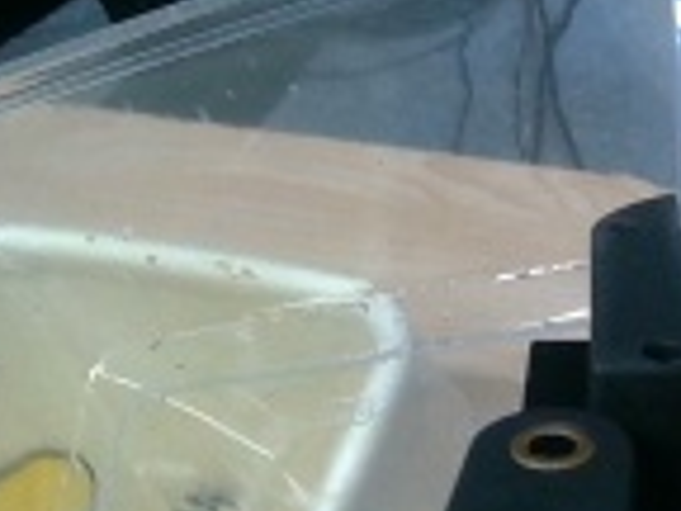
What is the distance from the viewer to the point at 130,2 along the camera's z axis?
1631mm

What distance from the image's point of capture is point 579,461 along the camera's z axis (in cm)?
6.9

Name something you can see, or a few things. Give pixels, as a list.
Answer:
- clear lid [309, 101]

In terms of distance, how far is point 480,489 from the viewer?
0.221 ft

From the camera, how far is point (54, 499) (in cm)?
33.4

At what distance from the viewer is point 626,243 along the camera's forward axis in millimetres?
96
